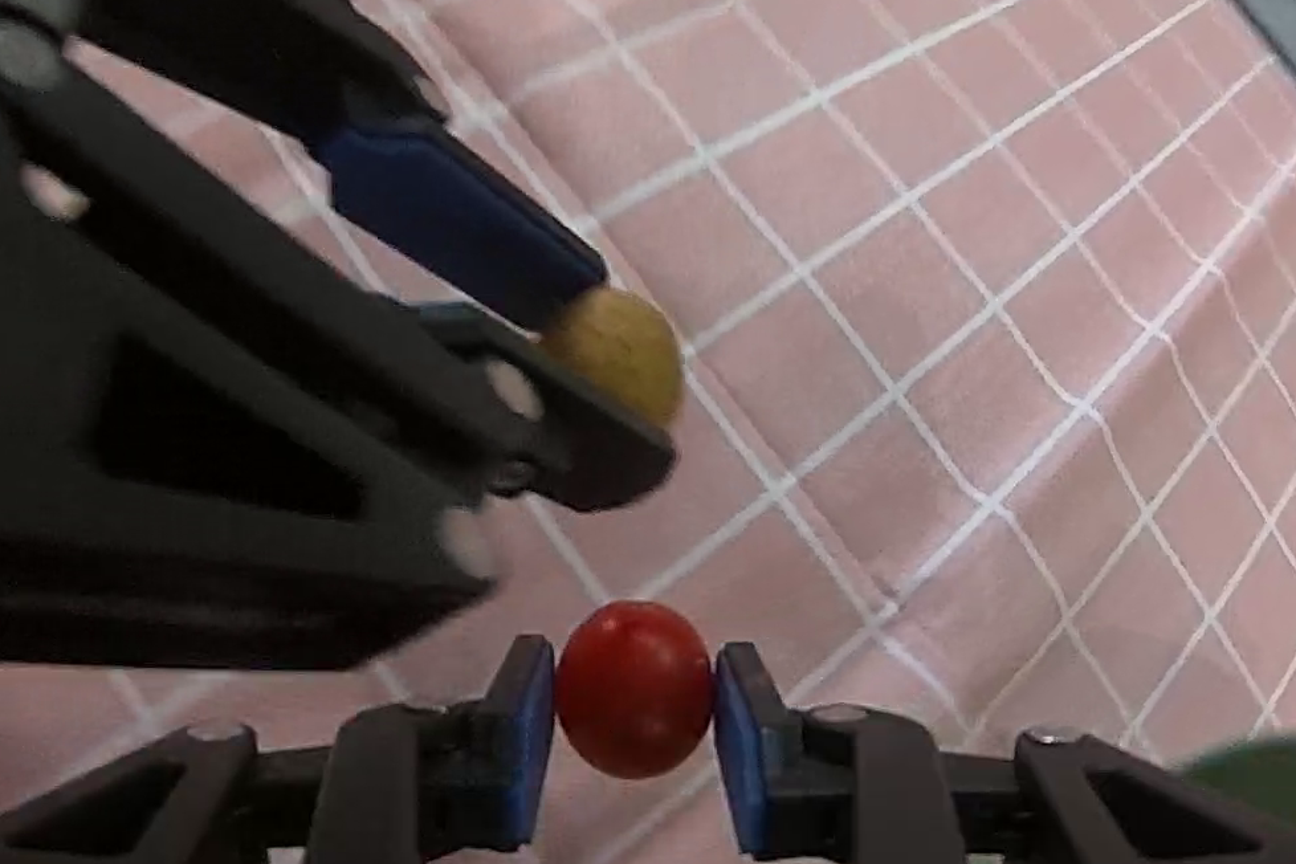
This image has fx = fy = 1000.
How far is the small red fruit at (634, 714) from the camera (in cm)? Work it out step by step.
Actual size ≈ 2.8 cm
Edge pixels: (634, 602), (634, 778)
Size in the image = 778 − 602 = 176 px
Depth = focal length × actual size ÷ size in the image = 1000 × 2.8 ÷ 176 = 15.9 cm
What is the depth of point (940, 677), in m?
0.215
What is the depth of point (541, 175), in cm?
23.3
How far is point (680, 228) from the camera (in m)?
0.239
